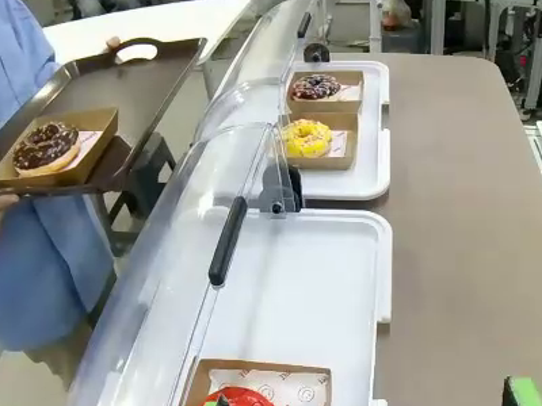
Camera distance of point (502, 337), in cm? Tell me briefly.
Looking through the camera, point (502, 337) is about 50.7 centimeters away.
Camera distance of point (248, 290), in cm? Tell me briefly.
Looking through the camera, point (248, 290) is about 60.6 centimeters away.
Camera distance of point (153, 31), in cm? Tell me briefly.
Looking through the camera, point (153, 31) is about 146.3 centimeters away.
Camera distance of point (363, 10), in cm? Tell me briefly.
Looking through the camera, point (363, 10) is about 391.4 centimeters away.
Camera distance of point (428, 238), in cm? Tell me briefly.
Looking through the camera, point (428, 238) is about 63.8 centimeters away.
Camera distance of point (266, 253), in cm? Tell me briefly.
Looking through the camera, point (266, 253) is about 65.0 centimeters away.
